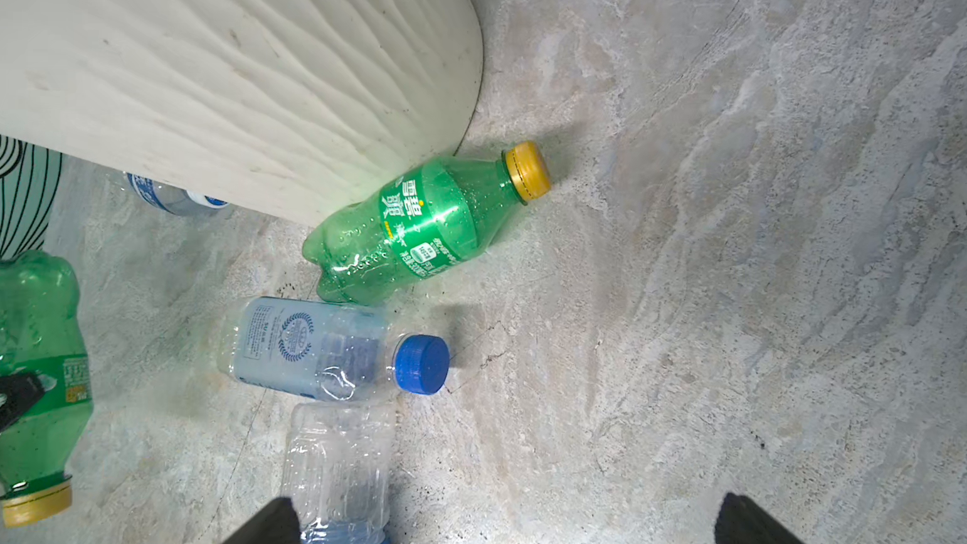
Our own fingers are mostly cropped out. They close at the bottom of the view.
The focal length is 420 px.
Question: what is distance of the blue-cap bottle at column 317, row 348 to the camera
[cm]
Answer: 25.1

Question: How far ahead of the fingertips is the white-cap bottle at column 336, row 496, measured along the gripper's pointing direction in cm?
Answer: 9.5

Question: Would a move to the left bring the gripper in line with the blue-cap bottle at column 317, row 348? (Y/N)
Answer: Y

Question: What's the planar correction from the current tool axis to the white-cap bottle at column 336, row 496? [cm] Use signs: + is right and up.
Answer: -9.0, -11.5

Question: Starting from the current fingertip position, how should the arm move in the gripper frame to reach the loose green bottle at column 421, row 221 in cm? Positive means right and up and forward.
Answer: -4.3, 0.8, 16.1

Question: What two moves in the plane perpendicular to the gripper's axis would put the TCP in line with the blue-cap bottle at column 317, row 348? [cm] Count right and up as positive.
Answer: -10.8, -6.0

